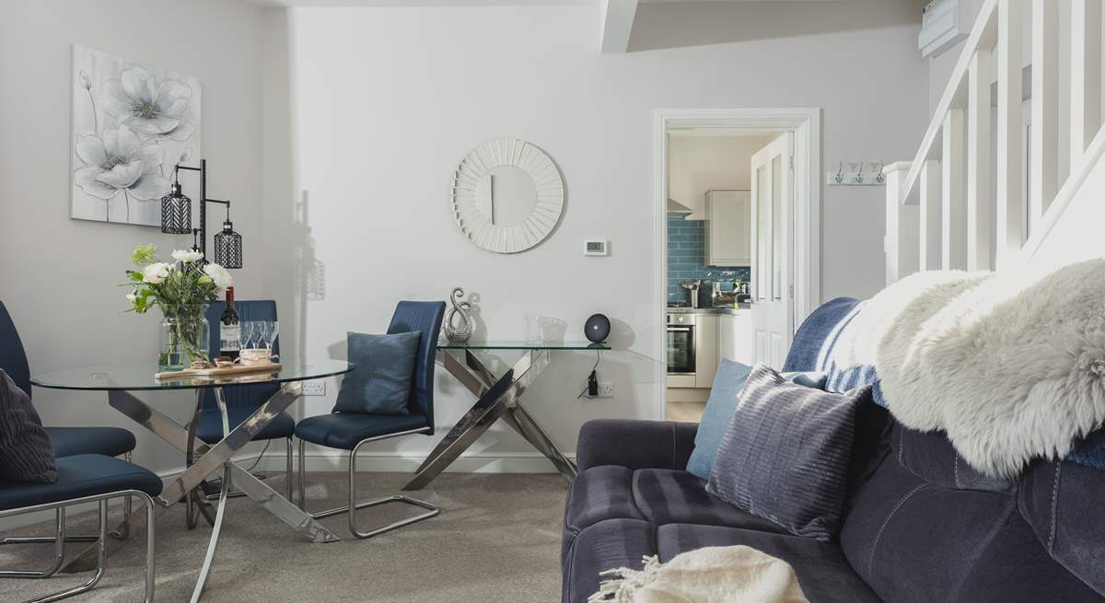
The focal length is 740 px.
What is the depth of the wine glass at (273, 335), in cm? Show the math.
Opposite edges: (273, 320), (273, 355)
Real size: about 13.8 cm
Size in pixels = 355 - 320 = 35 px
Distance = focal length * real size / size in pixels = 740 * 13.8 / 35 = 291.8 cm
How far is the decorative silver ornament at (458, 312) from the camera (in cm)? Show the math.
Opposite edges: (458, 287), (458, 343)
Real size: about 31.6 cm
Size in pixels = 343 - 287 = 56 px
Distance = focal length * real size / size in pixels = 740 * 31.6 / 56 = 417.6 cm
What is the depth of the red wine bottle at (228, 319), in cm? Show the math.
Opposite edges: (230, 285), (230, 361)
Real size: about 30.7 cm
Size in pixels = 361 - 285 = 76 px
Distance = focal length * real size / size in pixels = 740 * 30.7 / 76 = 298.9 cm
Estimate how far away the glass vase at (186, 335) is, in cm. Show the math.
Opposite edges: (183, 315), (183, 368)
Real size: about 20.2 cm
Size in pixels = 368 - 315 = 53 px
Distance = focal length * real size / size in pixels = 740 * 20.2 / 53 = 282.0 cm
